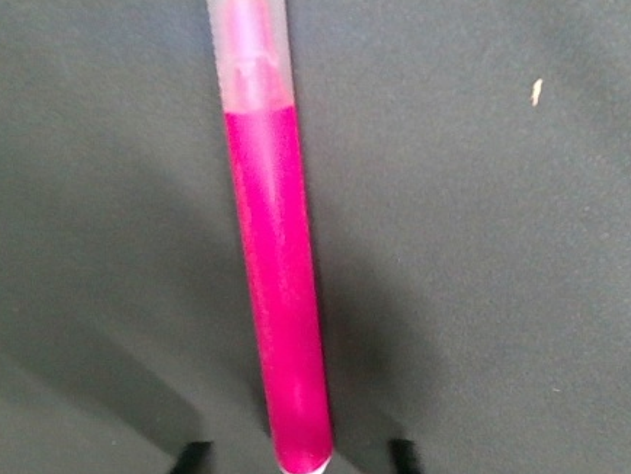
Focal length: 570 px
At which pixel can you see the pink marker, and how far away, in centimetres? (274, 276), 13.0 cm
